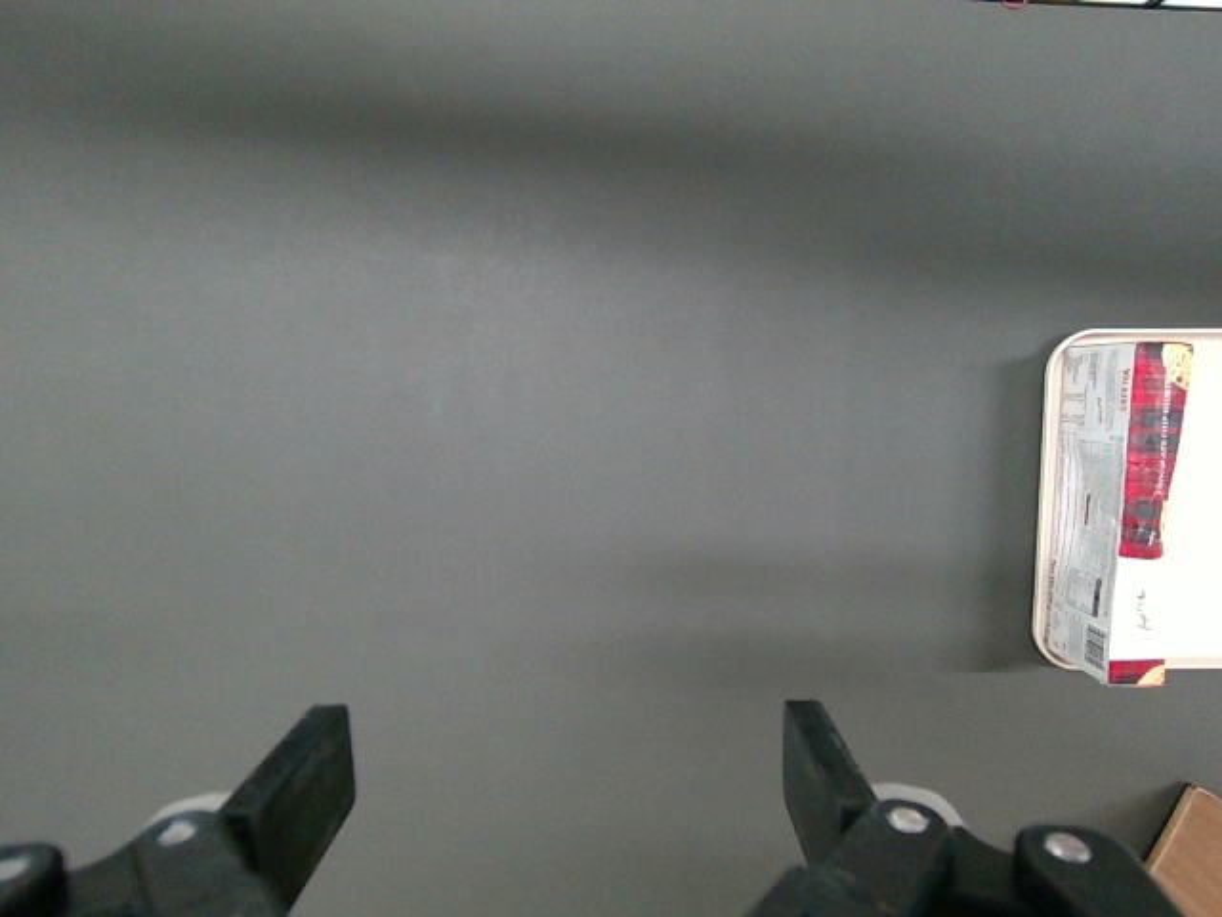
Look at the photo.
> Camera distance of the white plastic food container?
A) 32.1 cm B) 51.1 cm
B
